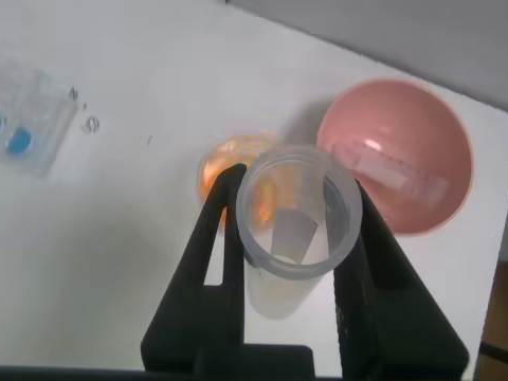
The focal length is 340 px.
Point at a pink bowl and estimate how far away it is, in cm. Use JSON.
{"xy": [392, 132], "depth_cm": 36.4}
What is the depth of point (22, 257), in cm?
33.3
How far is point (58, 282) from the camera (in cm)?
33.3
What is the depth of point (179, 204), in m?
0.356
